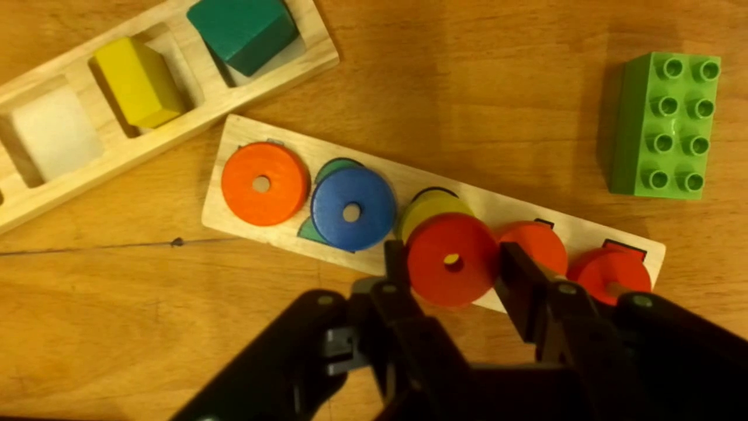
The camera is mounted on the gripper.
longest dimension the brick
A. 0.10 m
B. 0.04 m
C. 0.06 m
C
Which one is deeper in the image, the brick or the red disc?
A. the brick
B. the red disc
A
